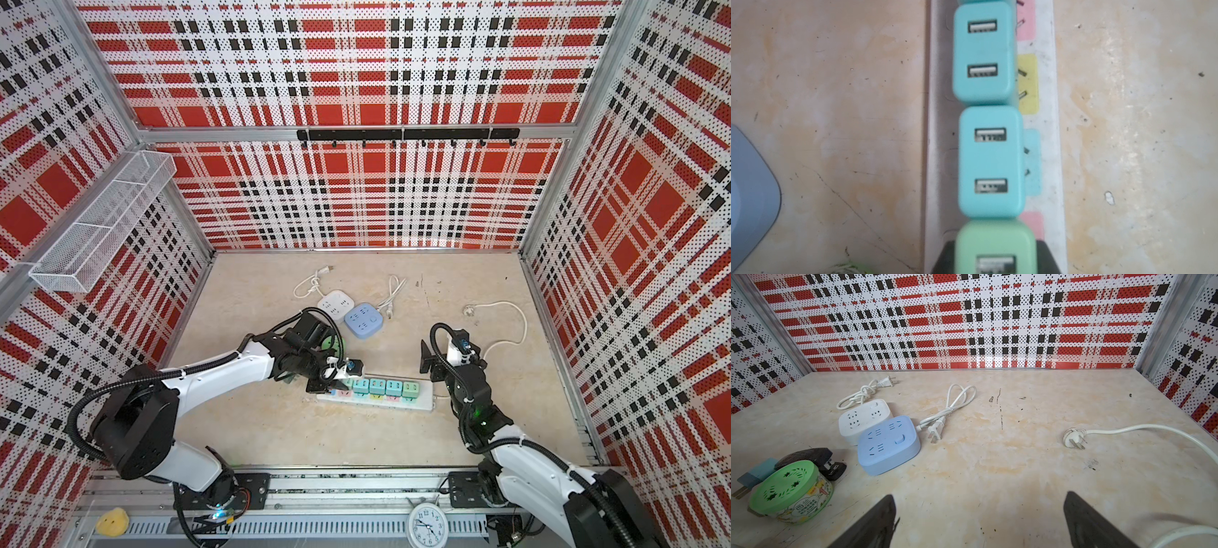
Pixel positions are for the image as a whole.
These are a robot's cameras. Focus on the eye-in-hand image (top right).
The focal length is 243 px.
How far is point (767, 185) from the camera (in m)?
0.172
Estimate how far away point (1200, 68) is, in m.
0.160
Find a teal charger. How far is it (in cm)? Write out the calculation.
Position in the image: (990, 162)
Edge pixels: (958, 162), (1024, 162)
Span in pixels = 1024 - 958 = 66 px
Actual span ≈ 2.3 cm
Depth = focal length · actual span / span in pixels = 243 · 2.3 / 66 = 8.5 cm
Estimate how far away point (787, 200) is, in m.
0.179
